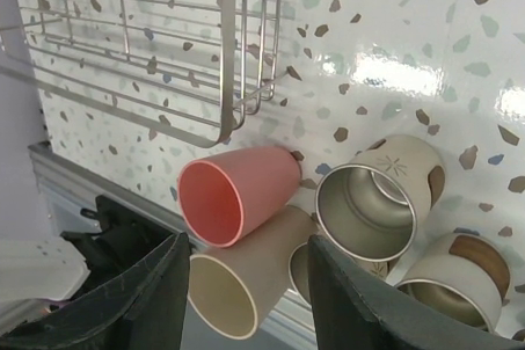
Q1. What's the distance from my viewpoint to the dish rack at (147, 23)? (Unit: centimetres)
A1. It's about 49.9 centimetres away.

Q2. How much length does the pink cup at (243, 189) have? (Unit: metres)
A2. I'd say 0.114 metres.

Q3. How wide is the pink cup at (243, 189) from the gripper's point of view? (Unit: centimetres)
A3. 7.0 centimetres wide.

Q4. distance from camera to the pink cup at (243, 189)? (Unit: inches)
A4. Depth: 14.5 inches.

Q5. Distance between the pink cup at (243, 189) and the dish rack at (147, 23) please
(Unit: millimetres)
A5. I'd say 248 millimetres.

